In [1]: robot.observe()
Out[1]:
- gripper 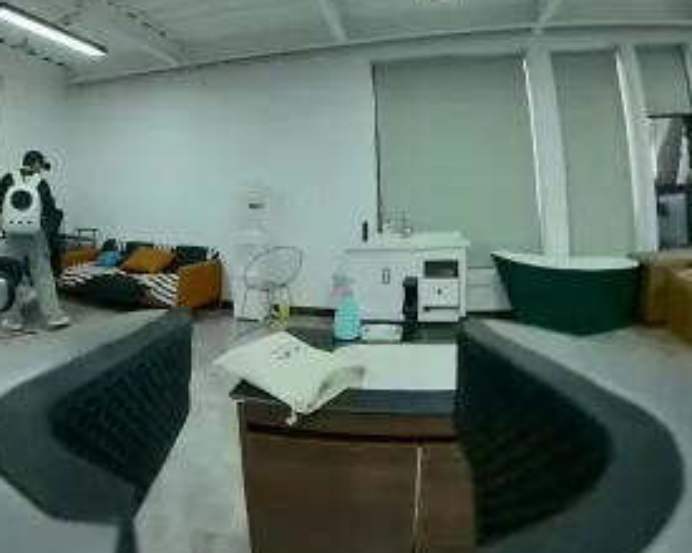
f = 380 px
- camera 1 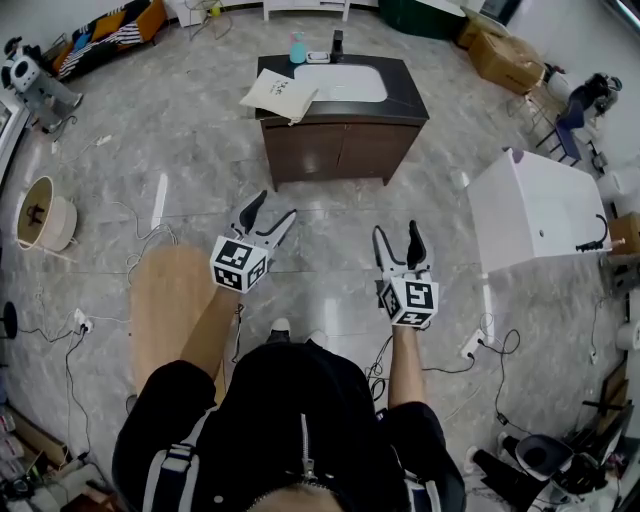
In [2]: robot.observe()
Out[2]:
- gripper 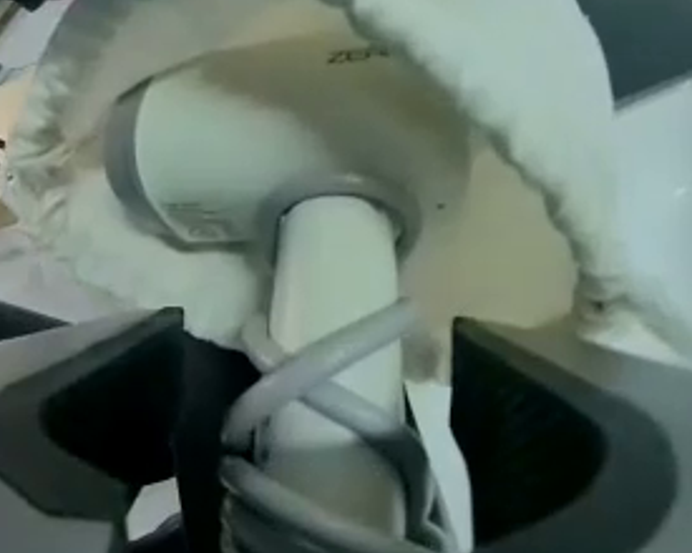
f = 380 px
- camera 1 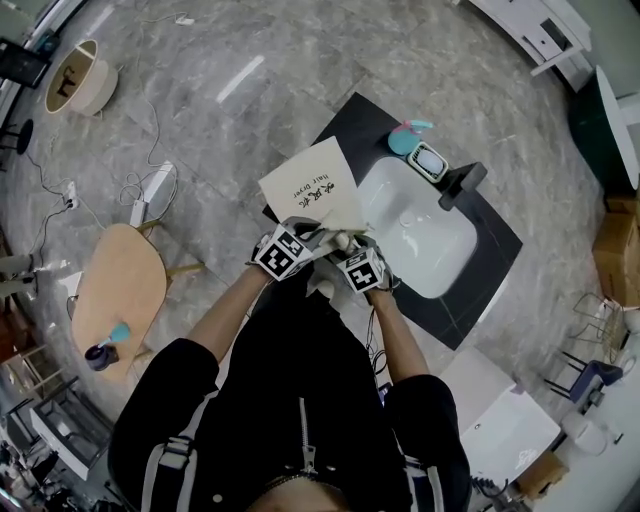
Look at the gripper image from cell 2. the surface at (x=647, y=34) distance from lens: 0.6 ft
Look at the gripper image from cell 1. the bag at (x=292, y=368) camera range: 2.9 ft
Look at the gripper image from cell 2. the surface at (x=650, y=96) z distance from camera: 0.6 ft
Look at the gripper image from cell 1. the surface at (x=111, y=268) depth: 12.2 ft
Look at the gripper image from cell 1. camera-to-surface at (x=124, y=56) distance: 11.6 ft
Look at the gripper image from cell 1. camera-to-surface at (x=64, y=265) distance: 12.1 ft
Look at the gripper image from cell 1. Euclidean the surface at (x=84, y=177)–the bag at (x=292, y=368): 15.4 ft
